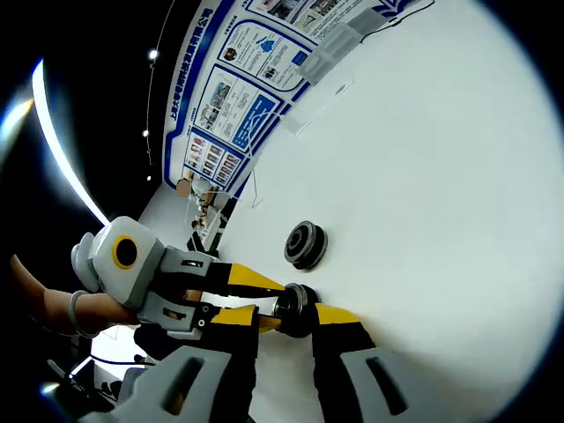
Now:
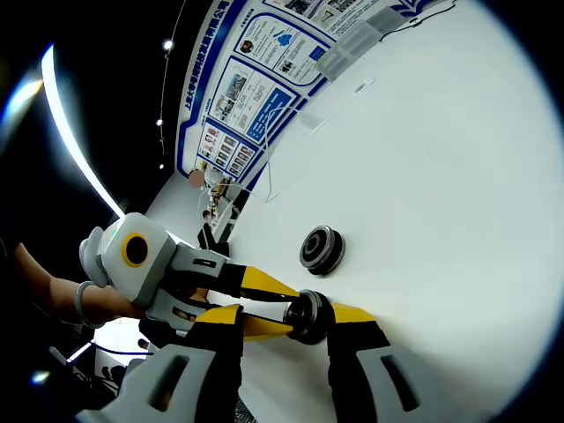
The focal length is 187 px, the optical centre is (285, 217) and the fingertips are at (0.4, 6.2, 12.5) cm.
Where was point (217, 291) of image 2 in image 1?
[207, 291]
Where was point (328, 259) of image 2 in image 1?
[310, 253]
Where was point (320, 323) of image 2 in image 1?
[305, 317]
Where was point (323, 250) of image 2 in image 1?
[306, 245]
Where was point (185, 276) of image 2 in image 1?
[174, 278]
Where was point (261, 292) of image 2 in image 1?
[247, 287]
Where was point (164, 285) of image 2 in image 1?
[154, 288]
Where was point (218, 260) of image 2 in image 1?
[204, 260]
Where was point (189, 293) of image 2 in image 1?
[178, 293]
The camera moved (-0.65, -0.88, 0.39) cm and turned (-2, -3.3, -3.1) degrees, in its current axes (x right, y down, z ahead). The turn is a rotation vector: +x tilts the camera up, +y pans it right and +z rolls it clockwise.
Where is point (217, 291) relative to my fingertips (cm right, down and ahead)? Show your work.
Match in image 1: (207, 291)
Lens distortion: too large to triangulate
Depth by eye ~ 14.9 cm
Right of the camera ~ -6.1 cm
Down from the camera ~ 6.5 cm
Offset = (right, down, depth) - fingertips = (-6.1, 6.5, 14.9) - (0.4, 6.2, 12.5) = (-6.5, 0.3, 2.4) cm
Would the fingertips close on that exact spot? no
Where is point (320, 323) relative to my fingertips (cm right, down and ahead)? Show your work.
Match in image 1: (305, 317)
Lens distortion: too large to triangulate
Depth by eye ~ 11.1 cm
Right of the camera ~ 2.4 cm
Down from the camera ~ 7.2 cm
Offset = (right, down, depth) - fingertips = (2.4, 7.2, 11.1) - (0.4, 6.2, 12.5) = (2.0, 1.0, -1.4) cm
Would the fingertips close on that exact spot? maybe
